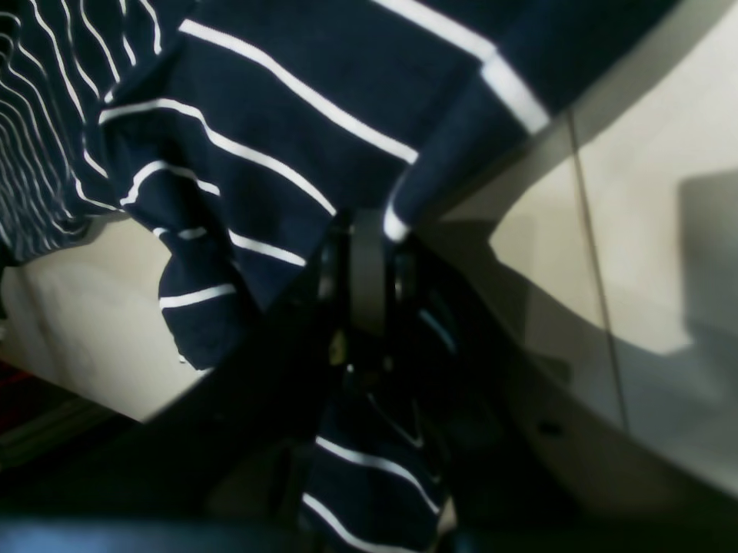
**Question:** depth from camera for the spot at pixel (663, 510)
(1) 5 cm
(2) 3 cm
**Answer:** (1)

**Question:** How far apart, point to point, are the spot at pixel (613, 474) and the spot at pixel (370, 274)?
(1) 6 cm
(2) 3 cm
**Answer:** (1)

**Question:** Which is closer: the spot at pixel (370, 274), the spot at pixel (613, 474)?
(1) the spot at pixel (613, 474)
(2) the spot at pixel (370, 274)
**Answer:** (1)

**Question:** Which is the more distant of the spot at pixel (691, 506) and the spot at pixel (357, 276)?
(1) the spot at pixel (357, 276)
(2) the spot at pixel (691, 506)
**Answer:** (1)

**Question:** depth check: the spot at pixel (601, 474) beyond the spot at pixel (373, 277)?
(1) Yes
(2) No
**Answer:** (2)

